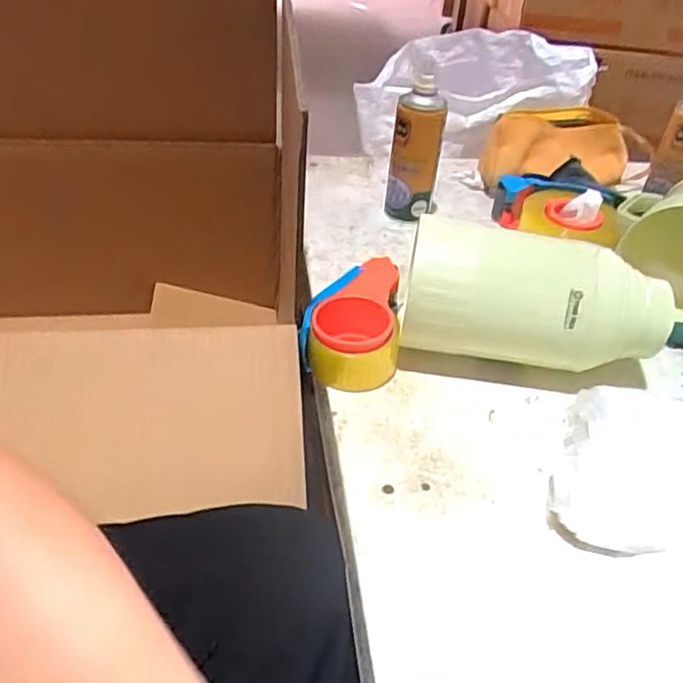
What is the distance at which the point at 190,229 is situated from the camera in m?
1.074

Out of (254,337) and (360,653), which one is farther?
(254,337)

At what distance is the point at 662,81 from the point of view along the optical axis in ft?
6.288

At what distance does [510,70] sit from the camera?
1.182 metres

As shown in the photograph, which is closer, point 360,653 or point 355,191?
point 360,653

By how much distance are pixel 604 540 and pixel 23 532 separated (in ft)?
1.317

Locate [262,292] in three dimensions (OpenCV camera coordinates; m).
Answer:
(-0.139, -0.086, 1.135)

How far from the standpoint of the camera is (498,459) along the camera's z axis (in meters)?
0.564

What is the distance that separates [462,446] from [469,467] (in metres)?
0.023

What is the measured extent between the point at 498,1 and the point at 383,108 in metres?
1.328

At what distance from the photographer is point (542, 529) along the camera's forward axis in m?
0.517

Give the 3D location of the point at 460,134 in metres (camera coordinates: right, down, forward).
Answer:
(0.194, -0.337, 1.053)

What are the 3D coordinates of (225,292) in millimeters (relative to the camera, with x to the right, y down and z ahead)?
(-203, -86, 1138)

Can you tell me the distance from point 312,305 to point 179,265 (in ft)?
1.813

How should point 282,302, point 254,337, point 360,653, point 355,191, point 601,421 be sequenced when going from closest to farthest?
point 360,653, point 601,421, point 254,337, point 355,191, point 282,302

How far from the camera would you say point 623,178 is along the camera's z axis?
0.992 meters

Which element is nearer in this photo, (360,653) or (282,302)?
(360,653)

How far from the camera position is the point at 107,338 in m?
0.618

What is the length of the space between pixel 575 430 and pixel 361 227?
0.423 meters

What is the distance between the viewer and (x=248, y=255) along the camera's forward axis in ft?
3.593

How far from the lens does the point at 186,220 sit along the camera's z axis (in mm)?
1070

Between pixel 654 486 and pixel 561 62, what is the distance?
2.813 ft

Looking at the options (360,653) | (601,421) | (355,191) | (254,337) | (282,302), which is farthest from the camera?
(282,302)
